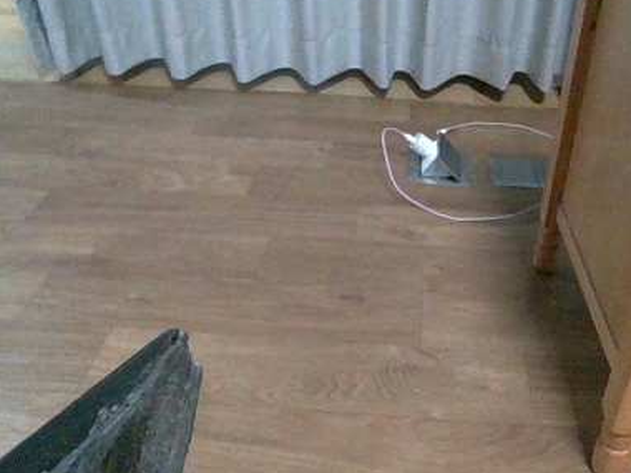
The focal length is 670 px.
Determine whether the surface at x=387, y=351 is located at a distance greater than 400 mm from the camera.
yes

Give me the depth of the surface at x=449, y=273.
I'd estimate 101.7 cm.

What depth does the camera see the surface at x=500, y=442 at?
That's 74.6 cm.

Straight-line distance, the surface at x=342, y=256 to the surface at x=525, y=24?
Around 80.6 cm, point to point.

